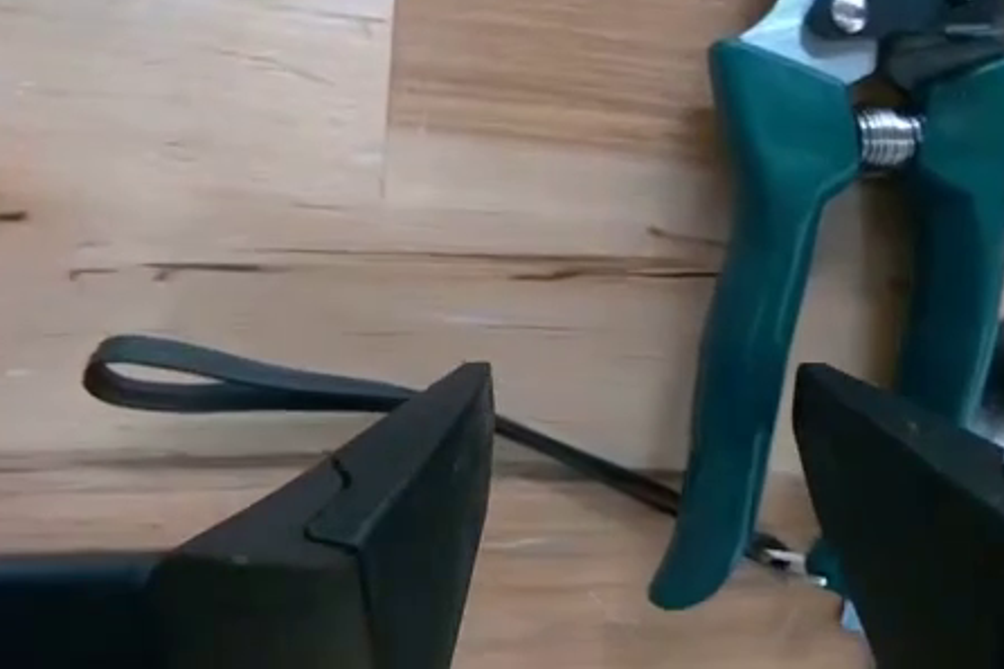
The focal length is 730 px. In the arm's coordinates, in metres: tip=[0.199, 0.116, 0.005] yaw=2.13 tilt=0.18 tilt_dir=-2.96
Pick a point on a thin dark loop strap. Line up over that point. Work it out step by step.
Thin dark loop strap: pixel (241, 386)
Where the gripper would land: (641, 346)
Error right in the image ≈ -0.068 m
Error up in the image ≈ -0.005 m
Image right, in the arm's axes = (cos(yaw), sin(yaw)) = (cos(2.13), sin(2.13)) = (-0.531, 0.848)
Image up, in the arm's axes = (-sin(yaw), cos(yaw)) = (-0.848, -0.531)
Move = error right × image right + error up × image up = -0.068 × (-0.531, 0.848) + (-0.005) × (-0.848, -0.531) = (0.040, -0.055) m
Goal = tip + move = (0.199, 0.116) + (0.040, -0.055) = (0.239, 0.061) m
Distance to move = √(0.040² + (-0.055)²) = 0.068 m
Already lined up (within 0.02 m)? 0.068 ≥ 0.02, so no
